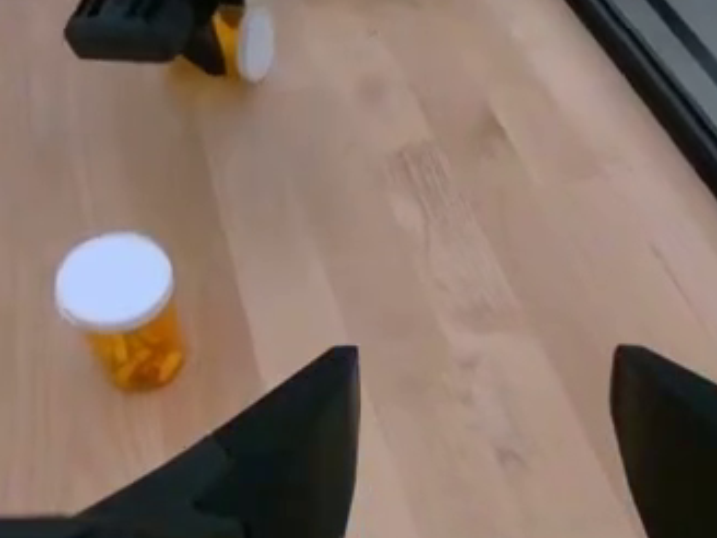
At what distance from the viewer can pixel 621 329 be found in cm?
36.9

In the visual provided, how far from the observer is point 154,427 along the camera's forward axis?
0.33 meters

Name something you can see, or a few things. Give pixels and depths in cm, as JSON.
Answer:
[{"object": "medicine bottles", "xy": [119, 311], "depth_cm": 28.3}]

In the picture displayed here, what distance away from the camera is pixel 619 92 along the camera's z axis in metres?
0.48

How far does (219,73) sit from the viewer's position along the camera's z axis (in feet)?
1.51

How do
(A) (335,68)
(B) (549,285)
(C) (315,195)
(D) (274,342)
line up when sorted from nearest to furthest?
(D) (274,342), (B) (549,285), (C) (315,195), (A) (335,68)

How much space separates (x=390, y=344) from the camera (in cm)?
35.6

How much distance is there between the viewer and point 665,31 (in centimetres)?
196.9

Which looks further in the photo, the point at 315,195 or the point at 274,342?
the point at 315,195

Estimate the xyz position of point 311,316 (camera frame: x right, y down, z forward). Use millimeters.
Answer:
(-23, 24, 363)

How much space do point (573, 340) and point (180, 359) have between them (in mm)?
197

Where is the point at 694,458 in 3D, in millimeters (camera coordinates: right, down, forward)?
(38, 21, 78)

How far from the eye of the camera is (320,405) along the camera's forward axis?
8.3 centimetres

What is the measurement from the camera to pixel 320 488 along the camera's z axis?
8.1 centimetres

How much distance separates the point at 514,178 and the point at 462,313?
0.353 feet

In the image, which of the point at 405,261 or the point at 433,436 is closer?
the point at 433,436

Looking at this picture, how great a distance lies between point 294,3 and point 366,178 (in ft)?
0.58

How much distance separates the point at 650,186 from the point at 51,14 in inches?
16.25
